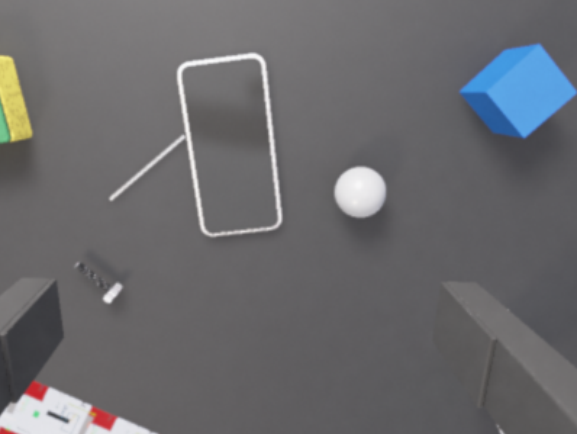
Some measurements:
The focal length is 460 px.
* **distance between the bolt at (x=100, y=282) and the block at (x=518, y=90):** 360 mm.
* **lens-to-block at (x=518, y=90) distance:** 337 mm.
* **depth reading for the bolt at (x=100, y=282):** 388 mm.
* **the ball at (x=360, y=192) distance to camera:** 354 mm.
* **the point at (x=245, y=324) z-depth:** 420 mm.
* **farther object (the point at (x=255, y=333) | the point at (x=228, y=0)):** The point at (x=255, y=333).
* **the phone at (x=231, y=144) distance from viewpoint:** 368 mm.
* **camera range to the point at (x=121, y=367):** 424 mm.
